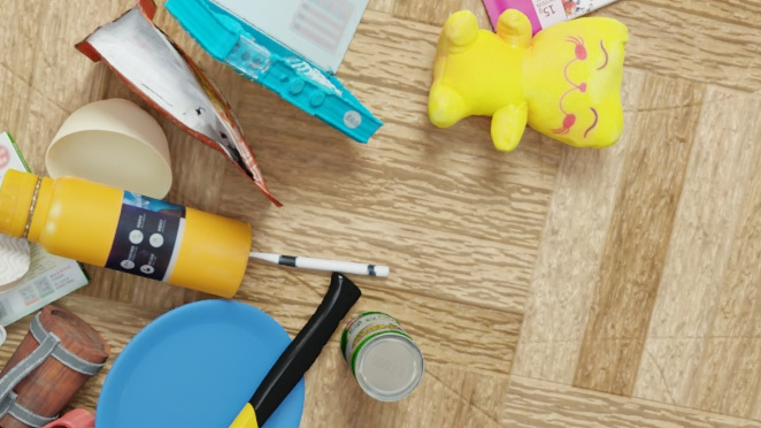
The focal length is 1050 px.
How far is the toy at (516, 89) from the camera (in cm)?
102.3
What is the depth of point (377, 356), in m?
0.995
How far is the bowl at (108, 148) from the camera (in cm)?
100.5
